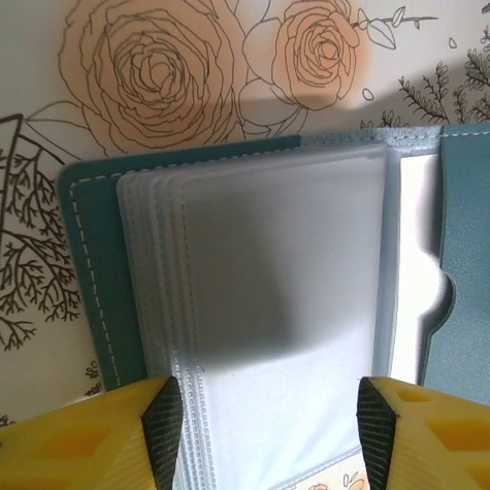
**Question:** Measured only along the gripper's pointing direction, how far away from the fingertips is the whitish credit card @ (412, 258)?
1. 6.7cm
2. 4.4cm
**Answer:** 2.

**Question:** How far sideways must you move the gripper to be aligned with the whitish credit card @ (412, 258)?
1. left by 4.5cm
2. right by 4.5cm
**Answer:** 2.

